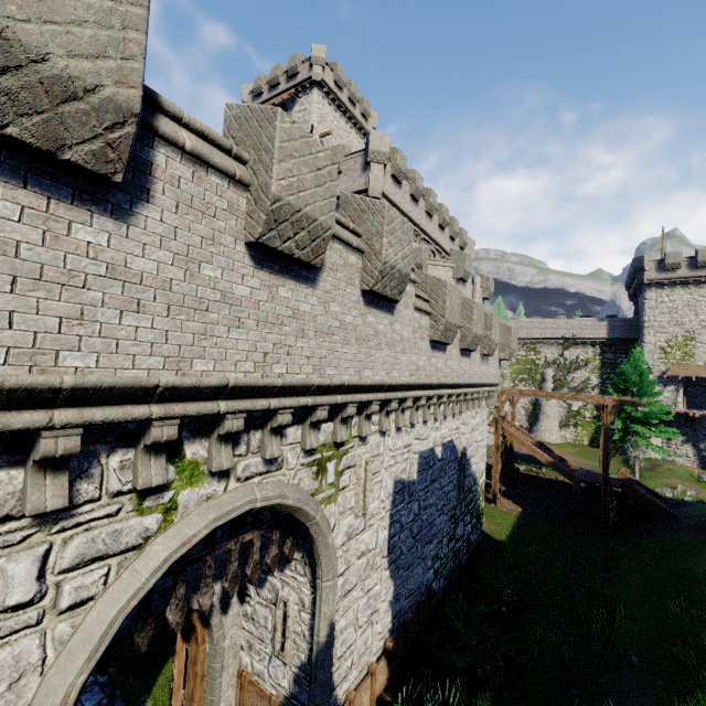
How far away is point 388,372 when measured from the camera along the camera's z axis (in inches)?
337

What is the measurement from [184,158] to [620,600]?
19968mm

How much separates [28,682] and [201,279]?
177 inches

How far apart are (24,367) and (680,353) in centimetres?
5196

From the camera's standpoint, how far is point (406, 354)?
9.34 meters

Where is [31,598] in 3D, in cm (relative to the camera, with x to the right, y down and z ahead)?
(-320, 244, 351)

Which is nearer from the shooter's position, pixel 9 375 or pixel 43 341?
pixel 9 375

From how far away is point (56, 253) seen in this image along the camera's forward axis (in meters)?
3.20

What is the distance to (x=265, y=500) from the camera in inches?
226

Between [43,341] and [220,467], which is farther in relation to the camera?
[220,467]

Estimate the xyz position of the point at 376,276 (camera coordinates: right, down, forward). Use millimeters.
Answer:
(484, -1564, 7199)

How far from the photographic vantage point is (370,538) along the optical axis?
9.05 m

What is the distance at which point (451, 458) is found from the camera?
14.4 m

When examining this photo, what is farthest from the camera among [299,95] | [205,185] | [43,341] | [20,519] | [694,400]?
[694,400]

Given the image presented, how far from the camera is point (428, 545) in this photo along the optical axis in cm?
1259

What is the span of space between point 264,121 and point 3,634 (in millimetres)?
6369

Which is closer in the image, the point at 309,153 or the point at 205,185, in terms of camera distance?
the point at 205,185

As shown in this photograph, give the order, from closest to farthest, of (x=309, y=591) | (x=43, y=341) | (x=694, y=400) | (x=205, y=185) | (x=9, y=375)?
(x=9, y=375) → (x=43, y=341) → (x=205, y=185) → (x=309, y=591) → (x=694, y=400)

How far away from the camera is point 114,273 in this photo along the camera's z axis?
3584mm

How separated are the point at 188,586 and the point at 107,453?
5.38m

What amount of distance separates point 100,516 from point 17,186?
3.41 m

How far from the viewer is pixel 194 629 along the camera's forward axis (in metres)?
8.02

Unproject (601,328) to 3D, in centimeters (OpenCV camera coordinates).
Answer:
(3123, -312, 4431)
